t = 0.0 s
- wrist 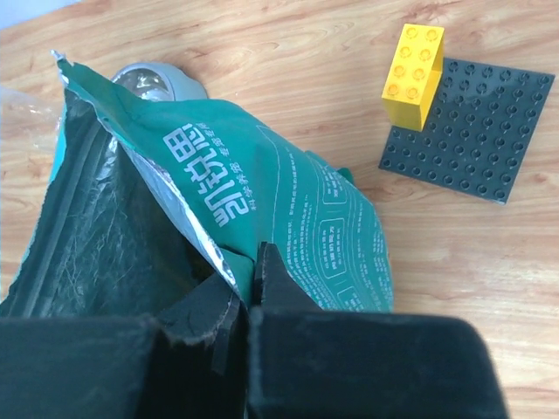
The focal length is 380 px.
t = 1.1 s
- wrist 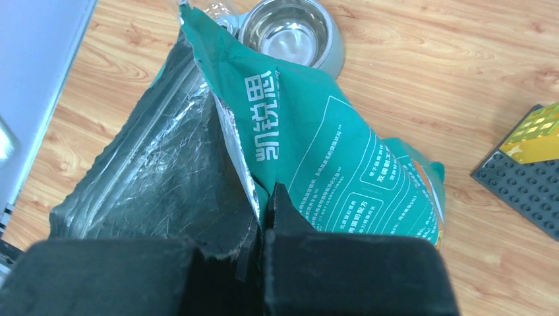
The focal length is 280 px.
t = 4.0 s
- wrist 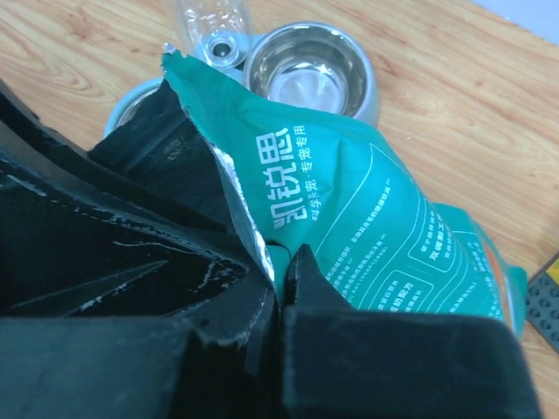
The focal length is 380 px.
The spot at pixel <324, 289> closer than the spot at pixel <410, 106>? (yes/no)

yes

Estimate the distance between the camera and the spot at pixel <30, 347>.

about 3.5 cm

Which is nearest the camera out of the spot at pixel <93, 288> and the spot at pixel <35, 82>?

the spot at pixel <93, 288>

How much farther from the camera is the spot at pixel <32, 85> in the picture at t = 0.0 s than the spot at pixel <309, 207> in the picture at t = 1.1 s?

48.7 cm

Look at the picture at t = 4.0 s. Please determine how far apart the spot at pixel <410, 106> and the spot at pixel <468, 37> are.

about 12.1 cm

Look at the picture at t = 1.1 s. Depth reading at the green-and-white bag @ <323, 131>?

about 15.6 cm

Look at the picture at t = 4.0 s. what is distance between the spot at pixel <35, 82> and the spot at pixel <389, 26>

about 42.6 cm

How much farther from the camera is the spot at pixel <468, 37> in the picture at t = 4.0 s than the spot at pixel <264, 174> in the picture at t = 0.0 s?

30.3 cm

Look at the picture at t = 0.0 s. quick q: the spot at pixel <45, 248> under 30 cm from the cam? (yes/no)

yes

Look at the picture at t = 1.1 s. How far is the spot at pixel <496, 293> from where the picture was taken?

about 36.7 cm

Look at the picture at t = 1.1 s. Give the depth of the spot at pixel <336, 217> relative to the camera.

about 17.0 cm

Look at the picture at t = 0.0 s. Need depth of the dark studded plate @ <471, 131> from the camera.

about 38.1 cm

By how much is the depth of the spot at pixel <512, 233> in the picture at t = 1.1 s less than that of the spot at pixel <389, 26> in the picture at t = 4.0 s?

8.3 cm

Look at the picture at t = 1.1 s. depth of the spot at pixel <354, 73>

about 42.8 cm

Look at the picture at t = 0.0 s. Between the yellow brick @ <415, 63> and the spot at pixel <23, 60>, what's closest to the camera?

the yellow brick @ <415, 63>

